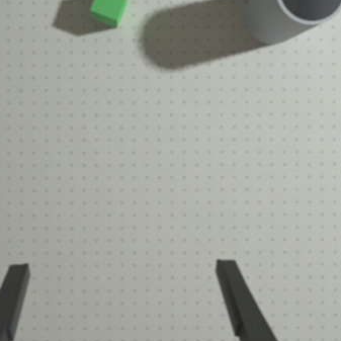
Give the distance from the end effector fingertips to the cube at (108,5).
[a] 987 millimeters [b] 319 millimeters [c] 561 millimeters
b
